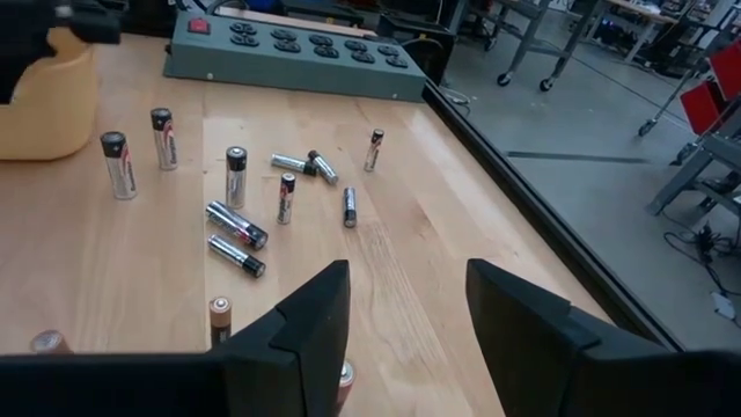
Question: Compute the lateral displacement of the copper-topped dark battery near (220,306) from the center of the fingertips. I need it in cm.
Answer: left: 8.4

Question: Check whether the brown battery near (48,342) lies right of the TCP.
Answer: No

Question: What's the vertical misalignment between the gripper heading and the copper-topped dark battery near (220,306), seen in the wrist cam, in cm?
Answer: down: 5.2

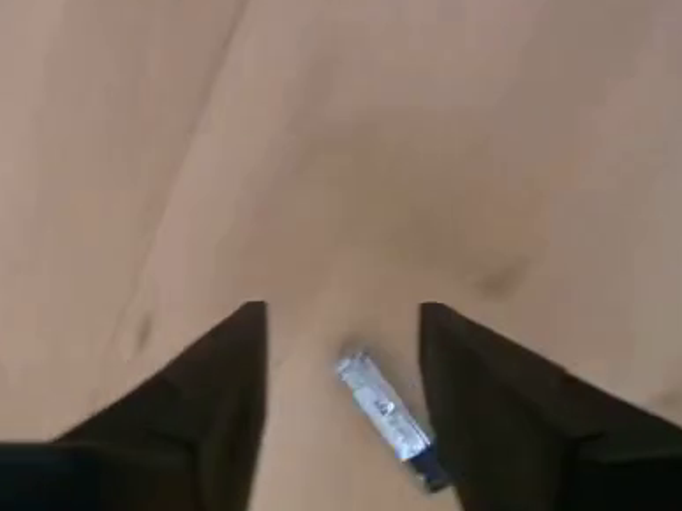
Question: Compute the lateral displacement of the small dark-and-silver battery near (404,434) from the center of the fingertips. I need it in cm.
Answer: right: 1.8

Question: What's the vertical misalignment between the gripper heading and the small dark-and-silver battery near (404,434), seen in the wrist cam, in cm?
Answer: down: 5.0

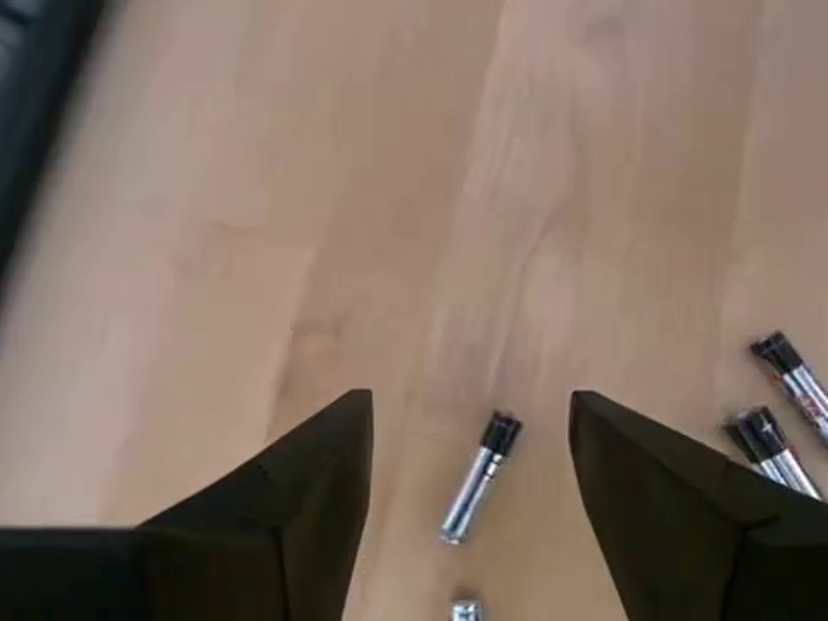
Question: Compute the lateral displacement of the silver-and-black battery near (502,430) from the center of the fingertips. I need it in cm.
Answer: right: 1.2

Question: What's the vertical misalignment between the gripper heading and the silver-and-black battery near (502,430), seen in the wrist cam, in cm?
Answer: down: 3.7

